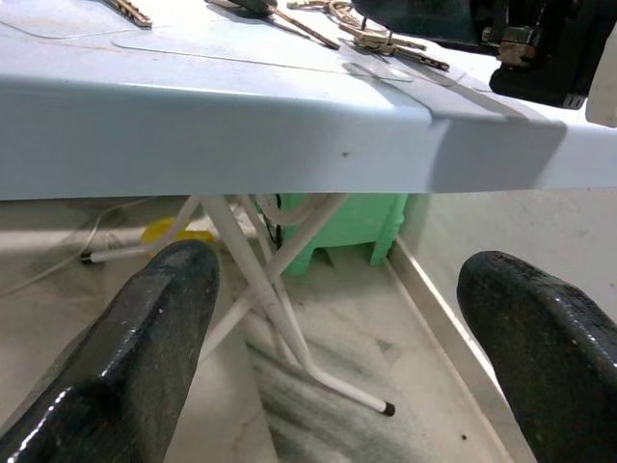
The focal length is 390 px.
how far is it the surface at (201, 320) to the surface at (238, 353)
About 83.4 centimetres.
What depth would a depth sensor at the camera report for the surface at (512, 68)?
That's 15.6 centimetres.
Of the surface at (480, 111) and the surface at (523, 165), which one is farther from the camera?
The surface at (523, 165), it's more distant.
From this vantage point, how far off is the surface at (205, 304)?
That's 9.1 centimetres.
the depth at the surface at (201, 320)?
About 8.8 centimetres from the camera.
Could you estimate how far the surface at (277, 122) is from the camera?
14.1 centimetres.
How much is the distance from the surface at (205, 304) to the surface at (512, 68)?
About 14.8 centimetres apart.
